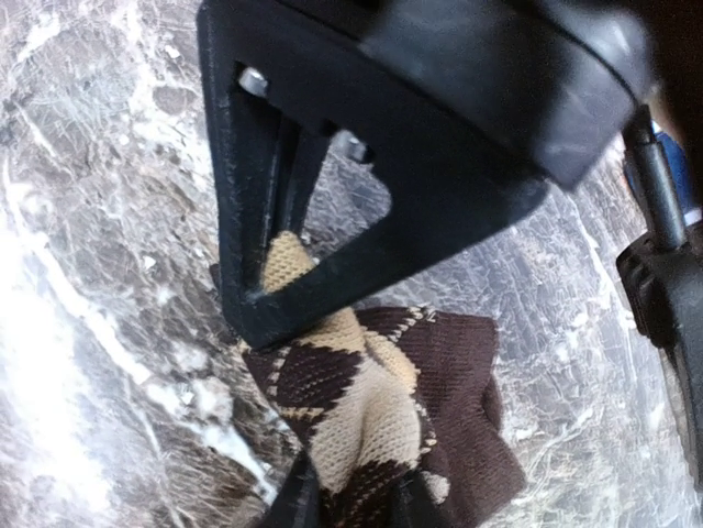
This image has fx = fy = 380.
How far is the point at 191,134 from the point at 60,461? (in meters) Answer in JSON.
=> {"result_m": 0.102}
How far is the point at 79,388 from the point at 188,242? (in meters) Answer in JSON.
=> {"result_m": 0.051}
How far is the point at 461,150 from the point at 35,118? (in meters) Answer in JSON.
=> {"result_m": 0.122}
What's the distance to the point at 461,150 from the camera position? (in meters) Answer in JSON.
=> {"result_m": 0.038}
